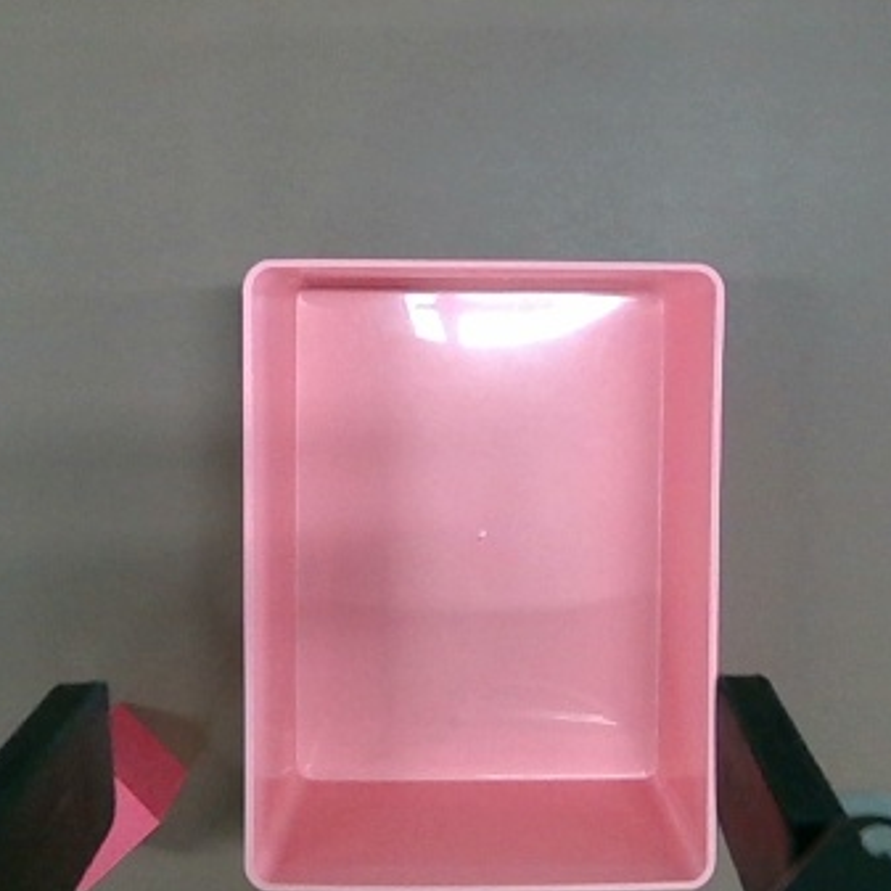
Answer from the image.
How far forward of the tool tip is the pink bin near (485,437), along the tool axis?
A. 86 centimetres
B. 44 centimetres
B. 44 centimetres
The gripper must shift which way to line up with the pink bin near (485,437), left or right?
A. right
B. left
A. right
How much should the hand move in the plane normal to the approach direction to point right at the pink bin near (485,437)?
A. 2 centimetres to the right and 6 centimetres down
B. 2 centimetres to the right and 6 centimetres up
A. 2 centimetres to the right and 6 centimetres down
